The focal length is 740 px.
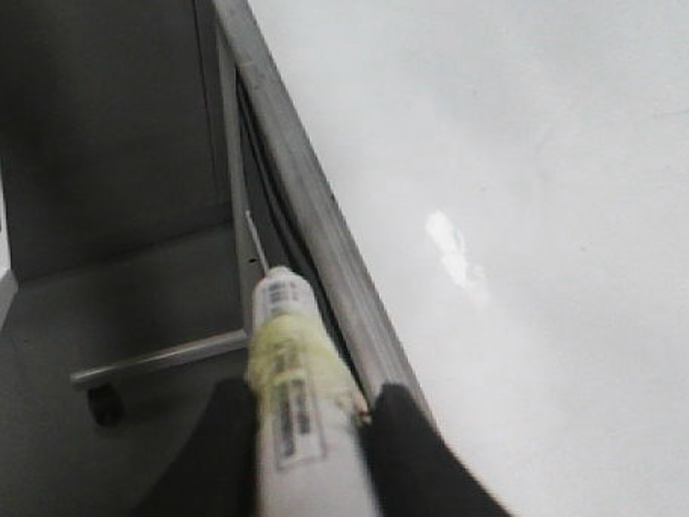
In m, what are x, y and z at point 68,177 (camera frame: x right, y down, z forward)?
(-0.431, -0.126, 1.144)

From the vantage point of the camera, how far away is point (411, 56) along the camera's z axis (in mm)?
301

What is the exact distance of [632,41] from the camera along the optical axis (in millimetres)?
257

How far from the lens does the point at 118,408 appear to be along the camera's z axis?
1.117 m

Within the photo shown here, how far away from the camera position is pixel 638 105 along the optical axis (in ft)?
0.818

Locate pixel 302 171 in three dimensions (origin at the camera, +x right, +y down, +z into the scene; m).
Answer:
(-0.017, -0.036, 0.305)

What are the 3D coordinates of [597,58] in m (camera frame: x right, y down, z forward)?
(0.088, -0.070, 0.261)

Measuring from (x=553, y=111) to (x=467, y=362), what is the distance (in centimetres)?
9.3

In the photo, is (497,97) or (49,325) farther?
(49,325)

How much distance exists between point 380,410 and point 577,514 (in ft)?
0.479

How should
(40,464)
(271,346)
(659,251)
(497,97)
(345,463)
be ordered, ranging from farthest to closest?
1. (40,464)
2. (497,97)
3. (659,251)
4. (271,346)
5. (345,463)

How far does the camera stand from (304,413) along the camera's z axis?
9.7 centimetres

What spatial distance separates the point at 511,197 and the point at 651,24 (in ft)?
0.244

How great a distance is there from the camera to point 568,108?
0.260m

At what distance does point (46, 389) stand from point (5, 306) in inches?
30.64

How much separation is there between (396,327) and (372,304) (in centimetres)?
1.3

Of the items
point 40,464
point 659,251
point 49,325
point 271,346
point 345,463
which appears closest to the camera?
point 345,463

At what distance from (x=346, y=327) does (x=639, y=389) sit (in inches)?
3.91

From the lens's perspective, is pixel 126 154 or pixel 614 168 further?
pixel 126 154

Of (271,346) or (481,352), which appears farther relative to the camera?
(481,352)

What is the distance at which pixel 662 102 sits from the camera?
245 millimetres

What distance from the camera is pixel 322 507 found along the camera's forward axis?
0.263 ft

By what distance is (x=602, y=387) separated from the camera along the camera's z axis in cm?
22.8
